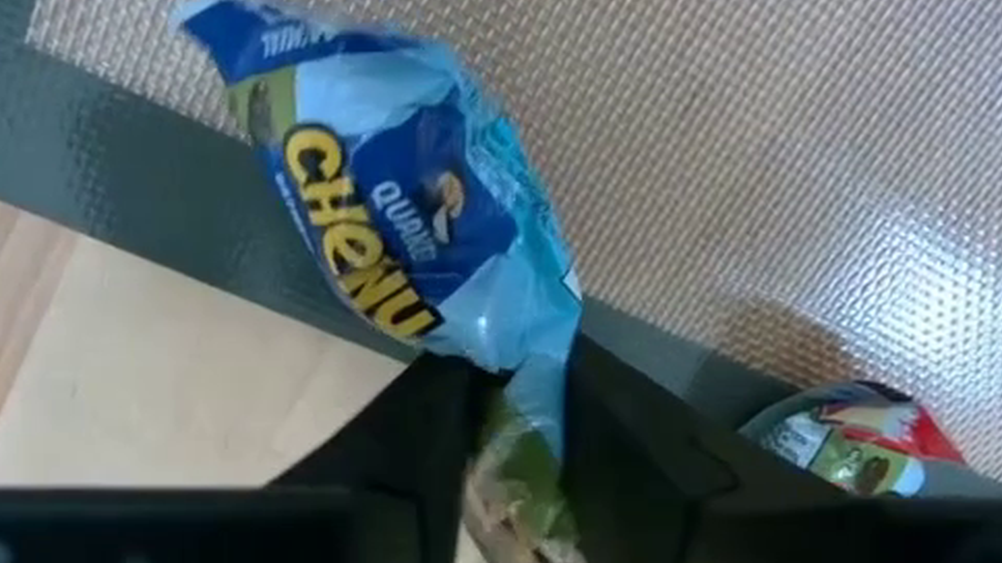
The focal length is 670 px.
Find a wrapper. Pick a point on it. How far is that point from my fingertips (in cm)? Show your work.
Where the fingertips would meet: pixel (516, 365), depth: about 11.0 cm
Wrapper: pixel (373, 125), depth: about 8.1 cm
Forward = object depth - fingertip depth = 8.1 - 11.0 = -2.9 cm
Right of the fingertips: about -2.0 cm
Down from the fingertips: about -3.4 cm
Straight-line distance = sqrt(forward^2 + right^2 + down^2) = sqrt((-2.9)^2 + (-2.0)^2 + (-3.4)^2) = 4.9 cm
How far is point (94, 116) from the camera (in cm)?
11.0
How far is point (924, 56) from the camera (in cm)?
11.4
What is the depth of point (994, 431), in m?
0.14
